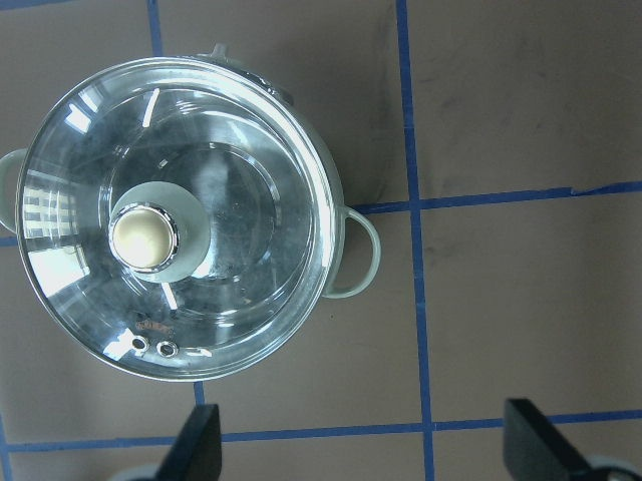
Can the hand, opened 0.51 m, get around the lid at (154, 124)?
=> yes
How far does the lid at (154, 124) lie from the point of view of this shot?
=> Looks like 368 mm.
